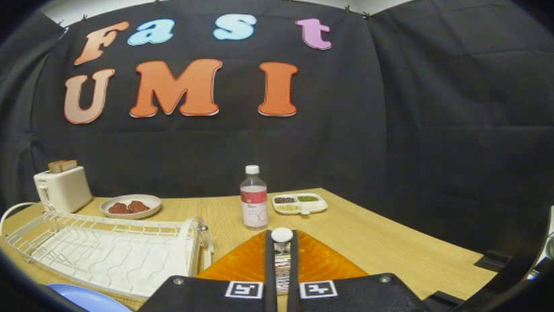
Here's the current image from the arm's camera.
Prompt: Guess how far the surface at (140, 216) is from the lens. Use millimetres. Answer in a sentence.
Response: Measured from the camera, the surface at (140, 216) is 481 mm away.

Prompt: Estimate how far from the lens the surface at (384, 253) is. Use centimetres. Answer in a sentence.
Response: In camera coordinates, the surface at (384, 253) has a depth of 34.1 cm.

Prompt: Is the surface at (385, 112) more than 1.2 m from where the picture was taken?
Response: Nope.

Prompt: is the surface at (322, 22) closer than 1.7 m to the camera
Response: Yep.

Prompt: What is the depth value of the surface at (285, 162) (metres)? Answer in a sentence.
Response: Seen from the camera, the surface at (285, 162) lies at a depth of 0.826 m.

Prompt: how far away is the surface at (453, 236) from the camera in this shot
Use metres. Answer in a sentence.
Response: In camera coordinates, the surface at (453, 236) has a depth of 0.596 m.

